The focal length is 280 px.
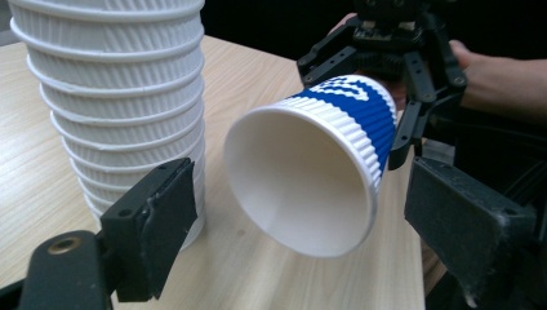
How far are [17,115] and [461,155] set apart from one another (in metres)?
0.572

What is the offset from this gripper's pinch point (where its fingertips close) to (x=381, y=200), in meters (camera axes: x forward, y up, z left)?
(0.178, -0.040, -0.102)

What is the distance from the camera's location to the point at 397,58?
0.662ft

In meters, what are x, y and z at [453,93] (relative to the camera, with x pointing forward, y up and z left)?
(0.175, 0.039, -0.113)

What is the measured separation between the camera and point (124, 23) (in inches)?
4.08

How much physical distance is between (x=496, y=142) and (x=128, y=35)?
0.449 metres

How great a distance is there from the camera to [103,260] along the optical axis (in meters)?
0.061

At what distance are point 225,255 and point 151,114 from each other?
13.1cm

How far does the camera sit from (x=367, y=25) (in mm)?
213

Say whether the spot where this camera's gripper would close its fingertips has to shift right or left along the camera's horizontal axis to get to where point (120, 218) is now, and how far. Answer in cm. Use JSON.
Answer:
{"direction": "left", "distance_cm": 4.4}

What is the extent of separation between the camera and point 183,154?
0.529ft

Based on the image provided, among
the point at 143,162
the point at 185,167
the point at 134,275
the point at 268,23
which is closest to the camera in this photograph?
the point at 134,275

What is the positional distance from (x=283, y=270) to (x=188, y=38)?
17.3 centimetres

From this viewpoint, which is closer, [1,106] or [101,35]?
[101,35]

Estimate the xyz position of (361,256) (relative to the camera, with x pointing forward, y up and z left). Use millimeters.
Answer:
(236, -85, -74)

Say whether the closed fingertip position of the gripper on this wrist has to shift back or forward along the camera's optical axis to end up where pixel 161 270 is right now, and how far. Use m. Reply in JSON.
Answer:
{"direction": "back", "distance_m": 0.040}

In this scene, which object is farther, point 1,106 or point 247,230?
point 1,106

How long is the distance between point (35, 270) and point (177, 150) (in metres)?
0.104

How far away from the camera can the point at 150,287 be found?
0.068 meters

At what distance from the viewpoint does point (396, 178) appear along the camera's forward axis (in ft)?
1.057

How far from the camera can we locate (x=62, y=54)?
0.105m

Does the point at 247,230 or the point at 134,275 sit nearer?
the point at 134,275

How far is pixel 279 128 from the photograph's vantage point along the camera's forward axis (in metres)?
0.130

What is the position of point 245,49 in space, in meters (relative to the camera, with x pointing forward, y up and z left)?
(0.554, 0.209, 0.055)

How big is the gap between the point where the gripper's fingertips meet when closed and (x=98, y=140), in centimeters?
9.5

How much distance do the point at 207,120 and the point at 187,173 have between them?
270mm

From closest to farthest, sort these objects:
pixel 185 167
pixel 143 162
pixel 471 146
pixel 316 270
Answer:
pixel 185 167, pixel 143 162, pixel 316 270, pixel 471 146
